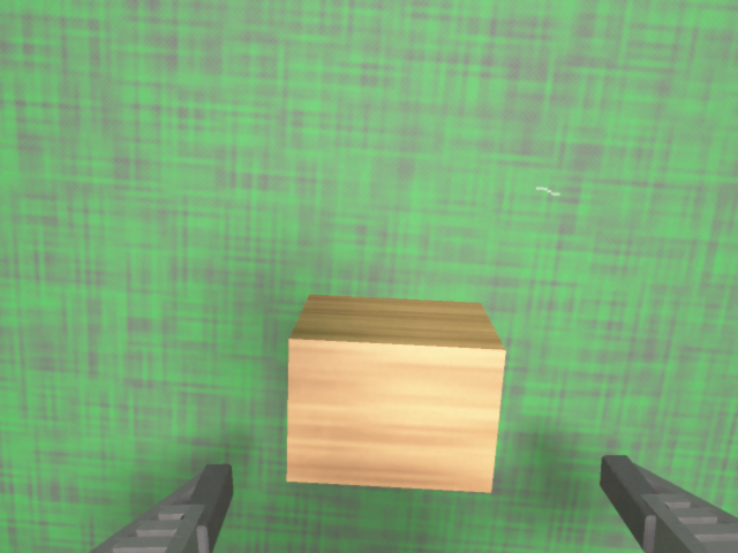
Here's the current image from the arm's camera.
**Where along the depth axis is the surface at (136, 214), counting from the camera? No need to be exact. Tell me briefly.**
Depth: 0.18 metres.

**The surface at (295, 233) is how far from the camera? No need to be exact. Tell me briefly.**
I'd estimate 0.18 metres.

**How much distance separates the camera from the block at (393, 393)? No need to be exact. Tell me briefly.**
0.15 metres, roughly.

